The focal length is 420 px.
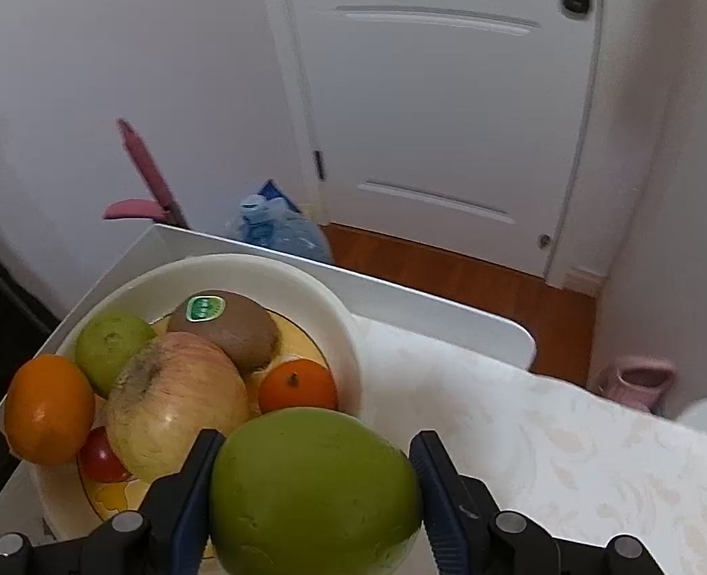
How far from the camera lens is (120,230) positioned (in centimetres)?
75.1

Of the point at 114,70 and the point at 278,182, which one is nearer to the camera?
the point at 114,70

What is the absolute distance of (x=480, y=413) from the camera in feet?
0.678

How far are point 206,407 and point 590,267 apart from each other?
1239 mm

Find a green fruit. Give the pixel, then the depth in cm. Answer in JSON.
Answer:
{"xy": [311, 504], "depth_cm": 7.9}

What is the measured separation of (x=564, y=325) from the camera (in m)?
1.126

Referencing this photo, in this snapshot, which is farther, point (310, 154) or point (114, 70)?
point (310, 154)

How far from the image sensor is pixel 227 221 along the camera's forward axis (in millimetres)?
1062

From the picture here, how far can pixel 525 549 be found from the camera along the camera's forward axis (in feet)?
0.204

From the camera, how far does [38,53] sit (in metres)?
0.462

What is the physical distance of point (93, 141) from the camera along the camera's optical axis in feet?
2.072

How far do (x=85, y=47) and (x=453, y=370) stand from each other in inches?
30.44

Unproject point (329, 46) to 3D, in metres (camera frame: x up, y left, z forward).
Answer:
(0.638, 0.048, 0.975)

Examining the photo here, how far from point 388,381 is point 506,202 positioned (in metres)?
1.025

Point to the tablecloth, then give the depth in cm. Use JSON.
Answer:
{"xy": [553, 471], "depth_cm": 18.1}

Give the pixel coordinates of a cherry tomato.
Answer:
(103,454)

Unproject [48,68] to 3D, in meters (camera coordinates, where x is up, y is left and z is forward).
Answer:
(0.388, 0.488, 0.490)

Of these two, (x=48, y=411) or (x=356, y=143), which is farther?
(x=356, y=143)

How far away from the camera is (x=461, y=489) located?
83 millimetres

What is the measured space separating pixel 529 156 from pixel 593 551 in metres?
1.076
